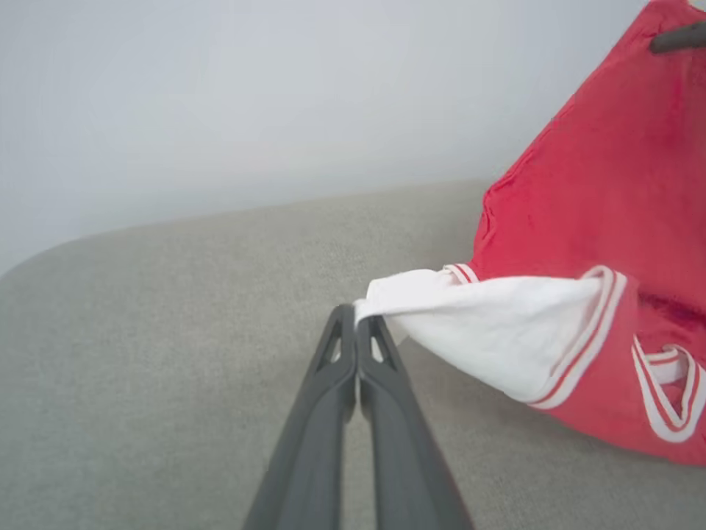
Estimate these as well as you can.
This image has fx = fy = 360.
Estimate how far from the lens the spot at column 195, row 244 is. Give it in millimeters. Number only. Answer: 362
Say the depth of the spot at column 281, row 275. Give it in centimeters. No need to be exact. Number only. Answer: 33
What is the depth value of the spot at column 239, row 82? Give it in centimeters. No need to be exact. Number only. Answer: 45
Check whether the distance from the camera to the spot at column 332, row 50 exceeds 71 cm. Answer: No.
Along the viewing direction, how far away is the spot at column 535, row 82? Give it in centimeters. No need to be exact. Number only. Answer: 55
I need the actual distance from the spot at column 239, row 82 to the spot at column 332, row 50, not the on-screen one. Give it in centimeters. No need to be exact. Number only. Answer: 12
